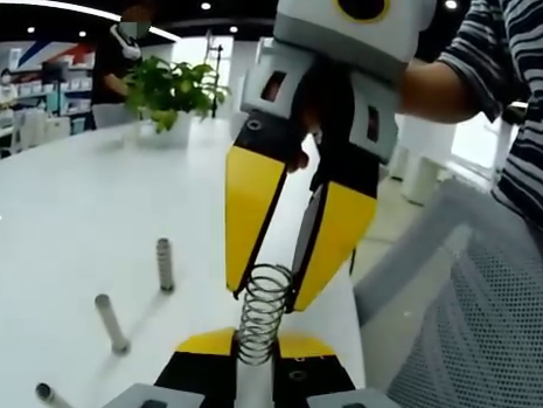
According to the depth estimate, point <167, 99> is 711 mm from the camera.
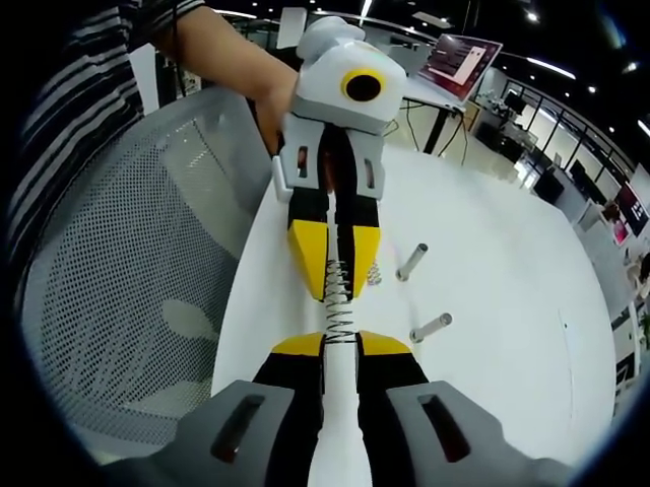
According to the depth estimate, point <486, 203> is 405 mm from the camera.
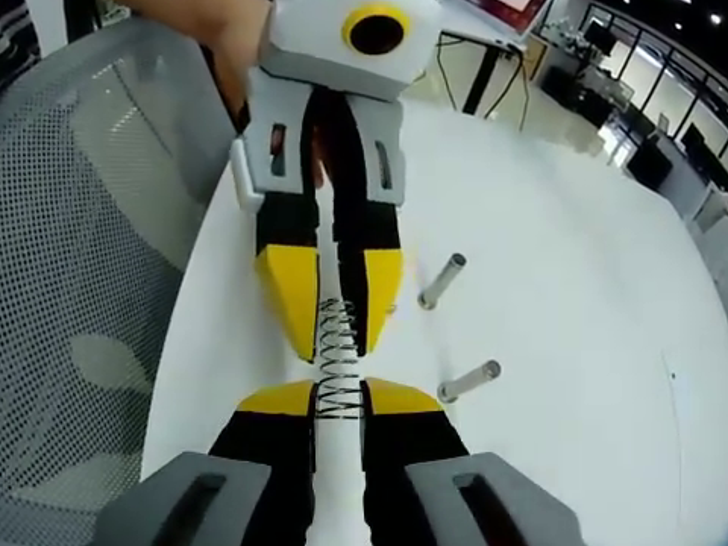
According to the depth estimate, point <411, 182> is 344 mm from the camera.
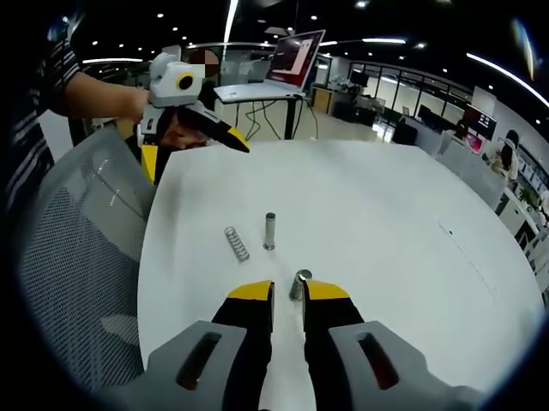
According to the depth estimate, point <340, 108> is 4330 mm from the camera.
